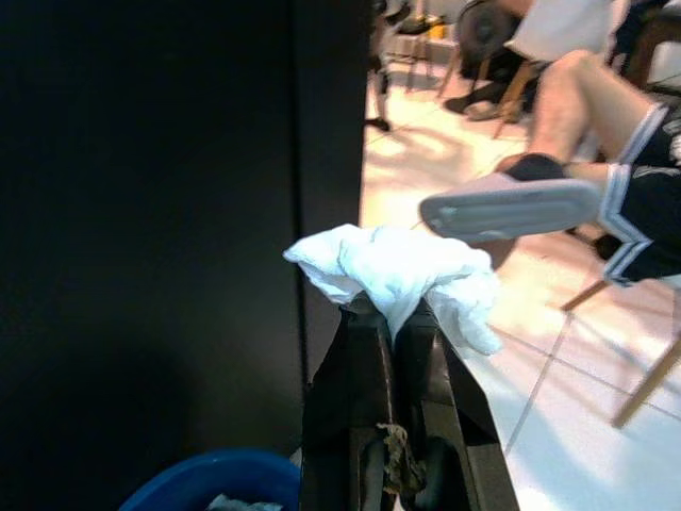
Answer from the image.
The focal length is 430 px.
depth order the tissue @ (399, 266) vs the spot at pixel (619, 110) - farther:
the spot at pixel (619, 110)
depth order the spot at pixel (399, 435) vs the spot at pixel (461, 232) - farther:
the spot at pixel (461, 232)
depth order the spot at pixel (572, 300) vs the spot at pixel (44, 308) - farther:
the spot at pixel (572, 300)
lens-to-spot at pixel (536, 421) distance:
928 millimetres
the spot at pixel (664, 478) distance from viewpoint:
839 millimetres
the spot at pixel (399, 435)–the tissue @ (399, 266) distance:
37 millimetres
